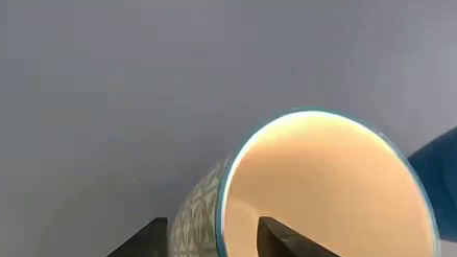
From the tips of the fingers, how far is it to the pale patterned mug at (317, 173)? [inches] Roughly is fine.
3 inches
